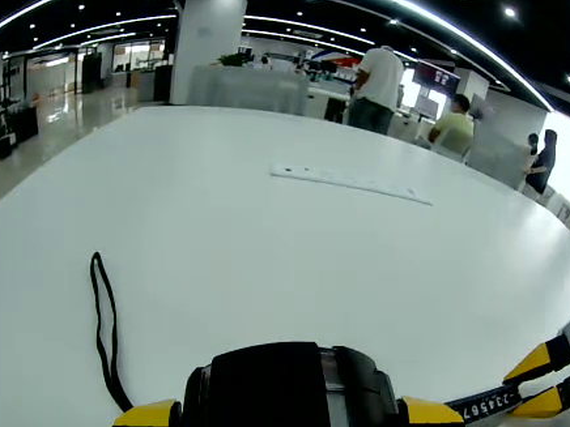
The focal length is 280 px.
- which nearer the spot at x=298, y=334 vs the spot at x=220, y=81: The spot at x=298, y=334.
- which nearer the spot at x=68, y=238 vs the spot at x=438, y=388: The spot at x=438, y=388.
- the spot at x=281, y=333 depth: 17.5 cm.
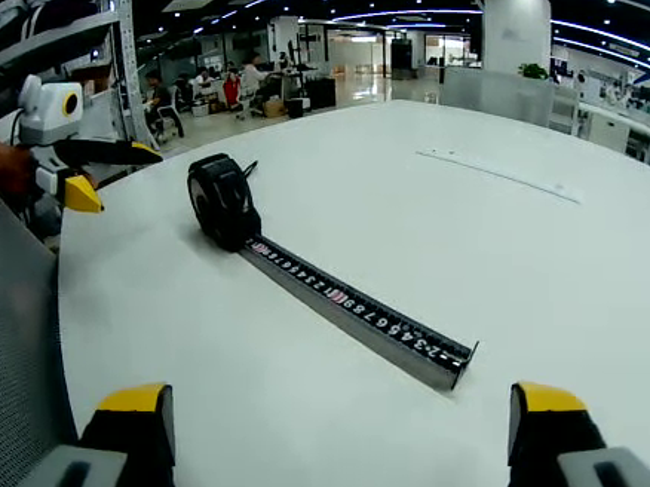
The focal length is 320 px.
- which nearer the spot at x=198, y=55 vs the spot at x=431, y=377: The spot at x=431, y=377.
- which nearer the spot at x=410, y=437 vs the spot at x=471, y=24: The spot at x=410, y=437.
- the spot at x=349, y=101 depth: 472.3 cm.
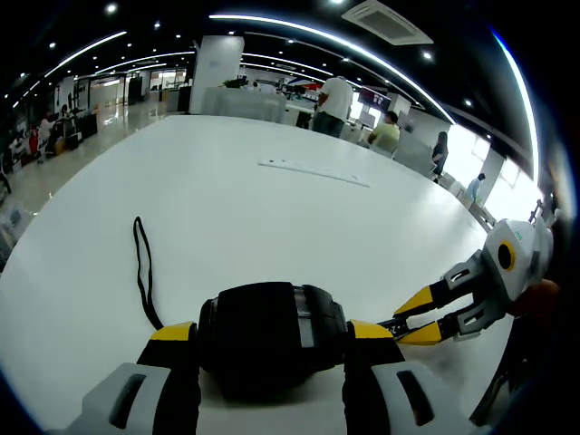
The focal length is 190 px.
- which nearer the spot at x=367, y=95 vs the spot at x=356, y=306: The spot at x=356, y=306.
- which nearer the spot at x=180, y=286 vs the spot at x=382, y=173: The spot at x=180, y=286.
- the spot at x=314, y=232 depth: 24.8 cm.
